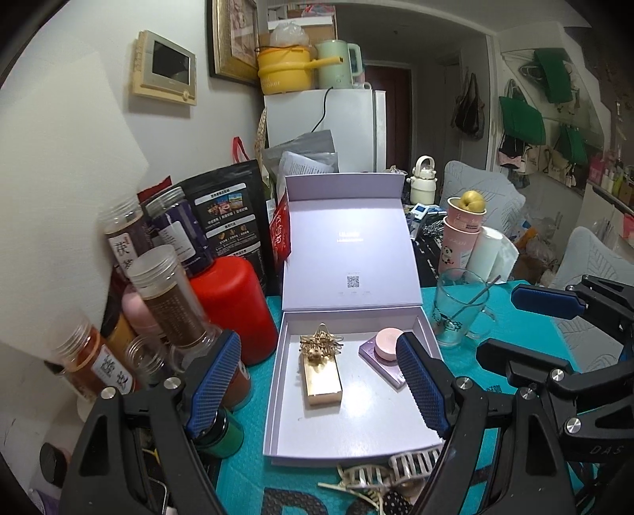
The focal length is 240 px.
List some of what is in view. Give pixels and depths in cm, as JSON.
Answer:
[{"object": "gold hair clip", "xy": [321, 341], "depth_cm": 31.0}, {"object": "open lilac box", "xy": [294, 435], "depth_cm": 25.6}, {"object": "black pouch", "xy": [234, 221], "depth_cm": 37.1}, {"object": "red canister", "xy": [234, 308], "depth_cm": 29.2}, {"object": "gold bar-shaped case", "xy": [321, 378], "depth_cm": 29.0}, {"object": "round pink compact", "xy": [386, 343], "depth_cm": 32.8}]

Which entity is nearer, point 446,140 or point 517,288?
point 517,288

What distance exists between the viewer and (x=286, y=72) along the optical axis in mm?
718

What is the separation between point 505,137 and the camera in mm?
1224

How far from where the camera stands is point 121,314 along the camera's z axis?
0.24 metres

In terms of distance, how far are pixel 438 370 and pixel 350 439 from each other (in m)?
0.24

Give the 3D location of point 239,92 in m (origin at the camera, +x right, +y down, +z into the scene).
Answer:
(-0.301, -0.698, 0.747)

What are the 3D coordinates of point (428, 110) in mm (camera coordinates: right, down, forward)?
(1494, -2095, 2476)

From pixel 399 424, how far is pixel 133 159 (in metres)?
0.54

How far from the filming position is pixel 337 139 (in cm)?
91.7

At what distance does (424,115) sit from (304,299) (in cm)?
345.0

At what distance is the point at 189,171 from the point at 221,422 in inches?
21.40

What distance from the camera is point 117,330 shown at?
0.22 m

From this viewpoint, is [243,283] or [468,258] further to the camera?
[468,258]

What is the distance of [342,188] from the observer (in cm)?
44.5

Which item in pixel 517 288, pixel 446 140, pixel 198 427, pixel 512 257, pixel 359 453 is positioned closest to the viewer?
pixel 198 427

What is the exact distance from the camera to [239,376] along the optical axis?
0.28 m

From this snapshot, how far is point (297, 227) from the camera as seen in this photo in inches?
17.13
